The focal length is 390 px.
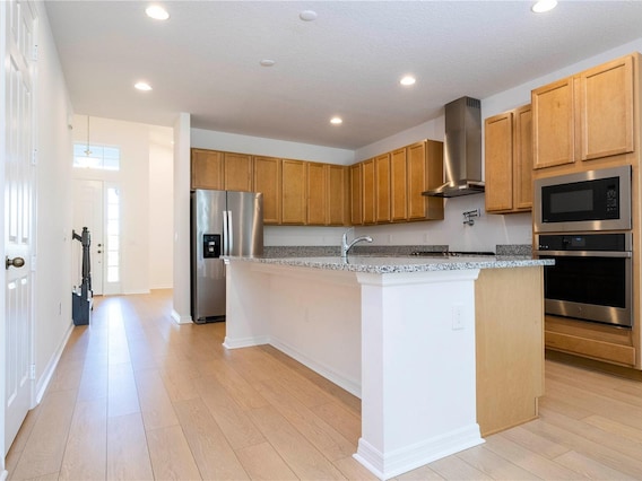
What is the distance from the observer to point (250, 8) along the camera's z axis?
8.98 feet

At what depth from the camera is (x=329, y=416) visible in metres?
2.26

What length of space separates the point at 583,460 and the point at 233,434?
1.68 metres

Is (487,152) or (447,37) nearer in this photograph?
(447,37)

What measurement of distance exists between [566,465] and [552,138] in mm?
2550

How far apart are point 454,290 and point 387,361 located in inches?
19.9

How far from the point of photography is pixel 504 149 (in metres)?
3.86

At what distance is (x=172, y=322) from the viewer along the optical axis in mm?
5148

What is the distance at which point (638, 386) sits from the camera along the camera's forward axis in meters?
2.65

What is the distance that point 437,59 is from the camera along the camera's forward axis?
3448 millimetres

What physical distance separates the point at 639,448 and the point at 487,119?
321cm

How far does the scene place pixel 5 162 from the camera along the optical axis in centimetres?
177

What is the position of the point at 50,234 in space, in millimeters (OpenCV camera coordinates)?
(-2105, -49, 3104)

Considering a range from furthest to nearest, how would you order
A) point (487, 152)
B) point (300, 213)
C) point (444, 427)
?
1. point (300, 213)
2. point (487, 152)
3. point (444, 427)

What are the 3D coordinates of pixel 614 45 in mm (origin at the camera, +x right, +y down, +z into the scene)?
(2468, -1640, 3194)

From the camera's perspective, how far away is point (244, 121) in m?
5.28

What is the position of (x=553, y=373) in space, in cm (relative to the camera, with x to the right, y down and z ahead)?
(182, 104, 298)

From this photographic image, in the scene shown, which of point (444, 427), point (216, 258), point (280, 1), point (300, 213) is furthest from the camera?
point (300, 213)

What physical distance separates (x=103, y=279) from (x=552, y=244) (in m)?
7.74

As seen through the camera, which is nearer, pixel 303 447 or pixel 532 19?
pixel 303 447

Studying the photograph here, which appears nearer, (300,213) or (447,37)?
(447,37)

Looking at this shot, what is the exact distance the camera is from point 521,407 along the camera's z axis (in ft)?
6.96

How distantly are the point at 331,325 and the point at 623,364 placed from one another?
2.15 metres
